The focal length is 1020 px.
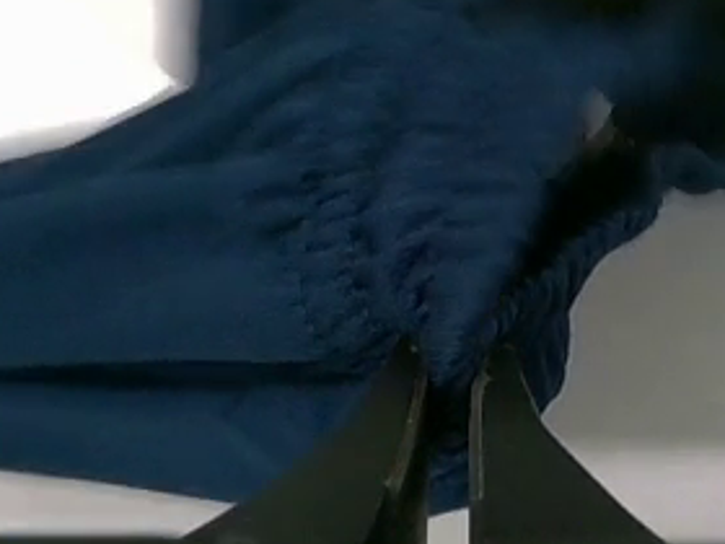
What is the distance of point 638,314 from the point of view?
39.2 cm

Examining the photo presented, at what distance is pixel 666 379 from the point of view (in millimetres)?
382

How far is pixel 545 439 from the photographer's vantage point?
0.337ft

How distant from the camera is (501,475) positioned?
9.3 cm

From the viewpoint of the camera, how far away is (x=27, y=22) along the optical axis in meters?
0.606

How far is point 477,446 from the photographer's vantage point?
0.103 metres

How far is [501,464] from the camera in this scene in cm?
9.6
